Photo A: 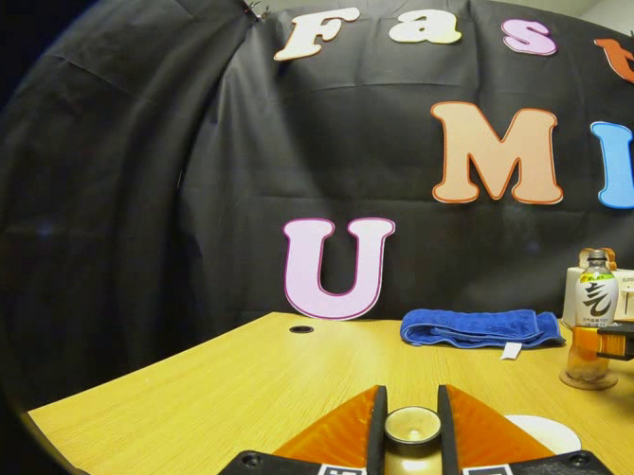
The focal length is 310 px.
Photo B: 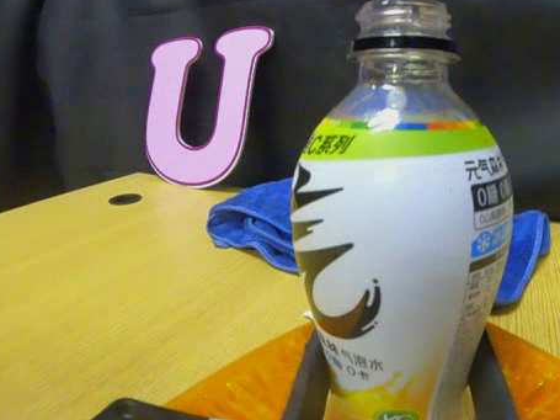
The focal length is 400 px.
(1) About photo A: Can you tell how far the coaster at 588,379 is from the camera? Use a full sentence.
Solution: The camera sees the coaster at 588,379 at a depth of 8.9 inches.
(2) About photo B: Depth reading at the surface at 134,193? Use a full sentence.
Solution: The surface at 134,193 appears at a camera distance of 25.0 inches.
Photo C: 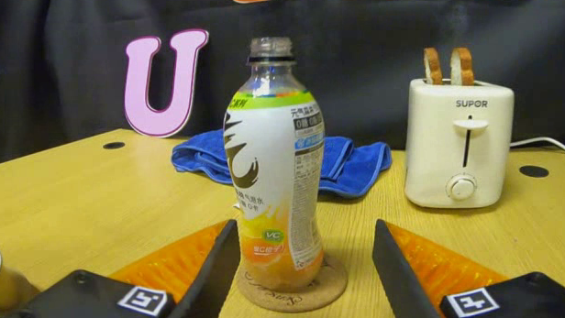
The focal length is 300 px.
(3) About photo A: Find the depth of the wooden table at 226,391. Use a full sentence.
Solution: As far as I can tell, the wooden table at 226,391 is 13.0 inches from the camera.
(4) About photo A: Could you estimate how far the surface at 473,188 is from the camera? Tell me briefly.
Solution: The camera depth at the surface at 473,188 is 27.1 inches.
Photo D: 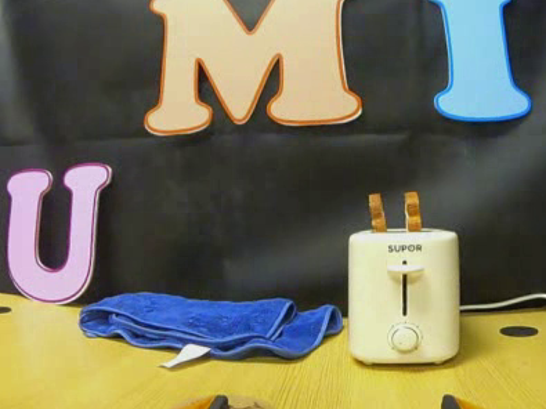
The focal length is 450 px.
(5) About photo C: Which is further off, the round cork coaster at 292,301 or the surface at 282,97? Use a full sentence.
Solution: Of the round cork coaster at 292,301 and the surface at 282,97, the more distant from the viewpoint is the round cork coaster at 292,301.
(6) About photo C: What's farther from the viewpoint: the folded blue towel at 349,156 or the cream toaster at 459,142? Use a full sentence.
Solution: When the folded blue towel at 349,156 and the cream toaster at 459,142 are compared by camera distance, the farther is the folded blue towel.
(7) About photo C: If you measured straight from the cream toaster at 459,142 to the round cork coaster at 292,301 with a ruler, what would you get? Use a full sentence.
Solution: The straight-line distance between the cream toaster at 459,142 and the round cork coaster at 292,301 is 8.9 inches.
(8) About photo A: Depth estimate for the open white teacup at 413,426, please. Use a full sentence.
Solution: The image puts the open white teacup at 413,426 at a depth of 4.1 inches.
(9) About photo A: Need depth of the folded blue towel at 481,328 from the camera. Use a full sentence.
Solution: The z-distance from the camera to the folded blue towel at 481,328 is 19.9 inches.
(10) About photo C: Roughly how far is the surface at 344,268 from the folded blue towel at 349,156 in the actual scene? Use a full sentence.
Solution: In the real scene, the surface at 344,268 and the folded blue towel at 349,156 are separated by 10.2 inches, point to point.
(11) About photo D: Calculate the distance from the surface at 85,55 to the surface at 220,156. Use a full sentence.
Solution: As the crow flies, the surface at 85,55 to the surface at 220,156 is 14.8 inches.
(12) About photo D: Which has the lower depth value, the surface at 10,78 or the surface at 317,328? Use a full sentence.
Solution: Comparing the surface at 10,78 with the surface at 317,328, the nearer to the camera is the surface at 317,328.
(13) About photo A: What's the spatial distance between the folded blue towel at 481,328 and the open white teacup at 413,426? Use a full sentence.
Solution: distance from the folded blue towel at 481,328 to the open white teacup at 413,426 is roughly 19.7 inches
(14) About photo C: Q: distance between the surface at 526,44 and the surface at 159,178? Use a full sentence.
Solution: Taking depth into account, the surface at 526,44 and the surface at 159,178 are 26.0 inches apart.
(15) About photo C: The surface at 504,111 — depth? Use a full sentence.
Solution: From where the picture was taken, the surface at 504,111 is about 8.9 inches away.
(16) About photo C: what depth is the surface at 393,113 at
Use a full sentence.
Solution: Along the camera's viewing axis, the surface at 393,113 is 19.2 inches out.
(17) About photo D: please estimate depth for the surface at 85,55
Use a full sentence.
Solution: In camera coordinates, the surface at 85,55 has a depth of 29.6 inches.
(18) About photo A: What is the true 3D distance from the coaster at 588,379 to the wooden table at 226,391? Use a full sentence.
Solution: The distance separating the coaster at 588,379 and the wooden table at 226,391 is roughly 18.4 inches.
